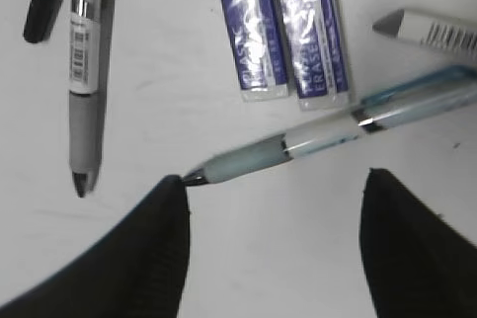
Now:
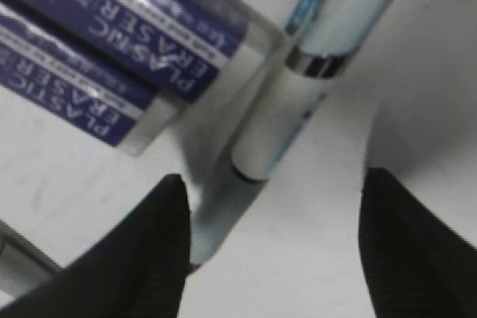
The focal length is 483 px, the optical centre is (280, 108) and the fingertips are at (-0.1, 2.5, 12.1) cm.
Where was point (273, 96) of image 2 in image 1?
[333, 122]
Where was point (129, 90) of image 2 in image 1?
[280, 70]
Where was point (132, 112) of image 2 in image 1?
[270, 81]
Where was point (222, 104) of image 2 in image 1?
[312, 107]
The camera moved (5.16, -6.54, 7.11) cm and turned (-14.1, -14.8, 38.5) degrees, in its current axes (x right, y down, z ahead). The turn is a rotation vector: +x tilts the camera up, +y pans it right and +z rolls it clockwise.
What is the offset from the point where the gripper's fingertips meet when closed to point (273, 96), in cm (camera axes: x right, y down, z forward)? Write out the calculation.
Match in image 1: (333, 122)
Lens distortion: small
Without the rotation = (333, 122) rotated by (14.1, 14.8, -38.5) degrees = (416, -77)
Parallax in y = -77 - 96 = -173 px
Pixels from centre = -77 - 108 = -185 px
Depth = (focal length · move down - pixels from centre · move ahead) / parallax = (483 · (-6.54) - (-185) · 7.11) / (-173) = (-3158.82 - (-1315.35)) / (-173) = -1843.47 / (-173) = 10.7 cm
Right of the camera = (x - centre x) · depth / focal length = (273 - 280) · 10.7 / 483 = -0.2 cm
Down from the camera = (y - centre y) · depth / focal length = (96 - 108) · 10.7 / 483 = -0.3 cm
From the fingertips = (right, down, depth) - fingertips = (-0.2, -0.3, 10.7) - (-0.1, 2.5, 12.1) = (-0.1, -2.8, -1.4) cm
If I closed now, would that point be between the fingertips? no
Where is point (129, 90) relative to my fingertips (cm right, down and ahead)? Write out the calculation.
Match in image 1: (280, 70)
Lens distortion: small
Without the rotation = (280, 70) rotated by (14.1, 14.8, -38.5) degrees = (335, -82)
Parallax in x = 335 - 129 = 206 px
Pixels from centre = 335 - 280 = 55 px
Depth = (focal length · move right - pixels from centre · move ahead) / parallax = (483 · 5.16 - 55 · 7.11) / 206 = (2492.28 - 391.05) / 206 = 2101.23 / 206 = 10.2 cm
Right of the camera = (x - centre x) · depth / focal length = (129 - 280) · 10.2 / 483 = -3.2 cm
Down from the camera = (y - centre y) · depth / focal length = (90 - 108) · 10.2 / 483 = -0.4 cm
From the fingertips = (right, down, depth) - fingertips = (-3.2, -0.4, 10.2) - (-0.1, 2.5, 12.1) = (-3.1, -2.9, -1.9) cm
If I closed now, would that point be between the fingertips? no
